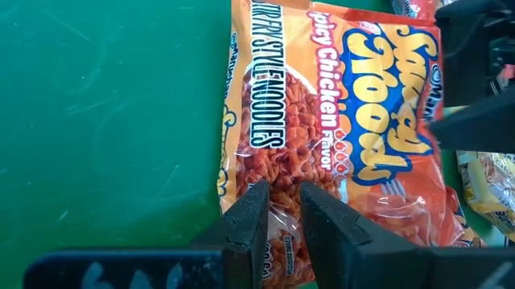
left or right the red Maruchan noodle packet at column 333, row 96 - Right.
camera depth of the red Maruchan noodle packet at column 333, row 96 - 4.5 inches.
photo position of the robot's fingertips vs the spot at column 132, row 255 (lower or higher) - Higher.
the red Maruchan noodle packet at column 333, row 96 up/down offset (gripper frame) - Up by 1.5 inches.
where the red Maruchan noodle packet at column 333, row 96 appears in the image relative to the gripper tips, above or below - Above.
